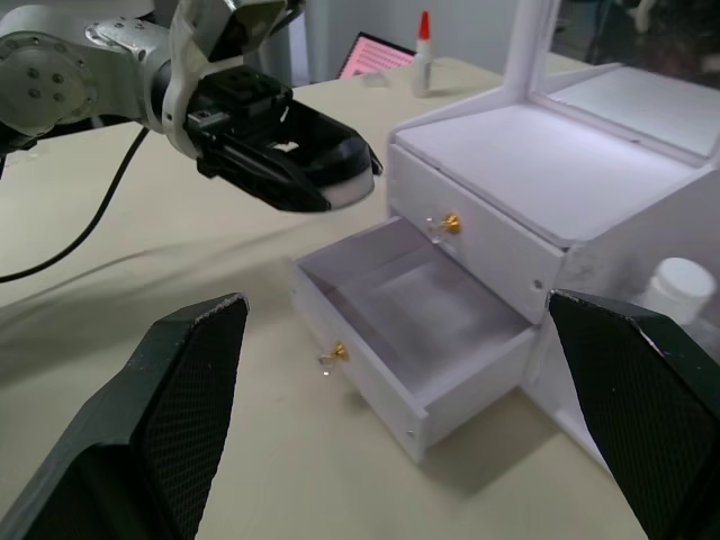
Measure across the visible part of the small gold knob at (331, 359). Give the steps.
True size ≈ 1.8 cm
Endpoints: (322, 367), (345, 350)
Size in pixels = √((345 - 322)² + (367 - 350)²) = 29 px
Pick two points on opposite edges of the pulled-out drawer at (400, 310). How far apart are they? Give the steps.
True size ≈ 14.8 cm
Endpoints: (340, 242), (485, 406)
Size in pixels = √((485 - 340)² + (406 - 242)²) = 219 px
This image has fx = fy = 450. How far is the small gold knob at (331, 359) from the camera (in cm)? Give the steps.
Depth = focal length · true size / size in pixels = 450 · 1.8 / 29 = 27.9 cm
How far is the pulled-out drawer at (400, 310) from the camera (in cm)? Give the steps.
Depth = focal length · true size / size in pixels = 450 · 14.8 / 219 = 30.4 cm
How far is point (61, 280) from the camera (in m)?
0.377
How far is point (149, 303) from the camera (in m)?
0.359
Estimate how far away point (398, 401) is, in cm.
23.7
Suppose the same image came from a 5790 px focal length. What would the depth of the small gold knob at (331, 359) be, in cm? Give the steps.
Depth = focal length · true size / size in pixels = 5790 · 1.8 / 29 = 359.4 cm
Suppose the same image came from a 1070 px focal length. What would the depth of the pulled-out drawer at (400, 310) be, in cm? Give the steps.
Depth = focal length · true size / size in pixels = 1070 · 14.8 / 219 = 72.3 cm
